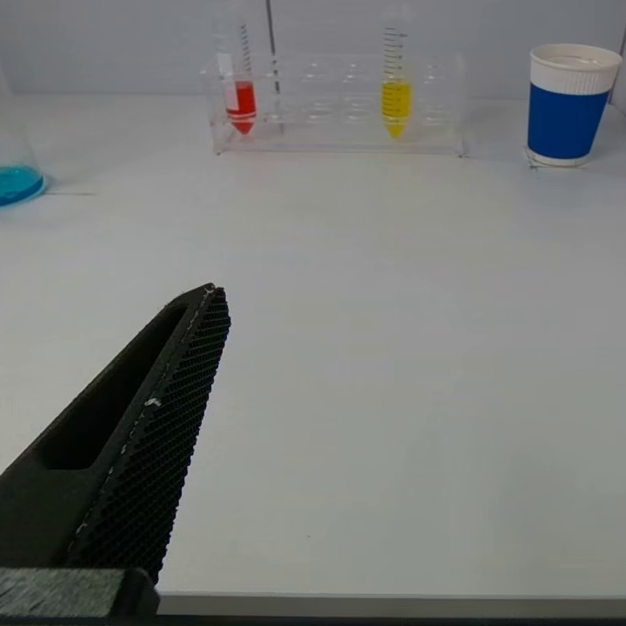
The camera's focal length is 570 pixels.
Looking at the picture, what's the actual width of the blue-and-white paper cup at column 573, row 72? The blue-and-white paper cup at column 573, row 72: about 6.3 centimeters.
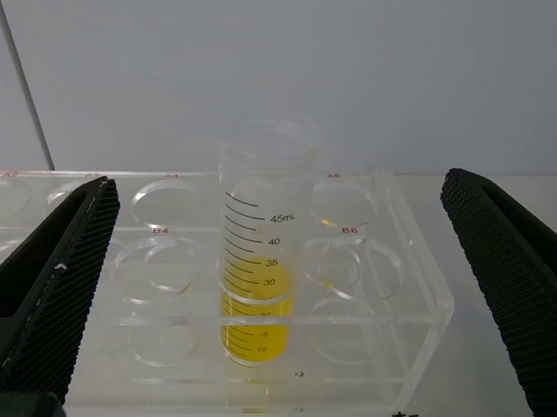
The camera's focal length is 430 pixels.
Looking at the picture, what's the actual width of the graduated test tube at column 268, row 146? The graduated test tube at column 268, row 146: about 2.6 centimeters.
